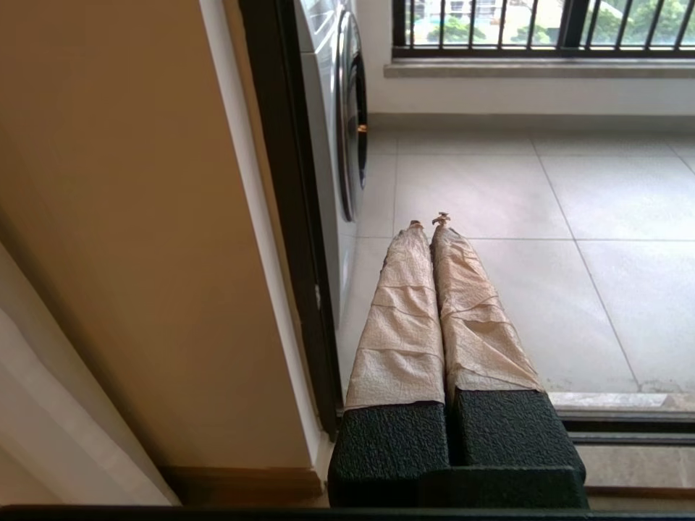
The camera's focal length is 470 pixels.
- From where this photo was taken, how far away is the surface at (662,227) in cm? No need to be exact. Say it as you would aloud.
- one hundred fifty-one centimetres
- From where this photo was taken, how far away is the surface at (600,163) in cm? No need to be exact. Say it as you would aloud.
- one hundred eighty-three centimetres
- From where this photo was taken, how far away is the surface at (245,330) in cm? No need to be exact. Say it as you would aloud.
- sixty-six centimetres
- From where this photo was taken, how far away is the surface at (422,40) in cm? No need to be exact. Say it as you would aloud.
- two hundred two centimetres
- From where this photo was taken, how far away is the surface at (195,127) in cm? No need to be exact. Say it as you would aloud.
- forty-seven centimetres
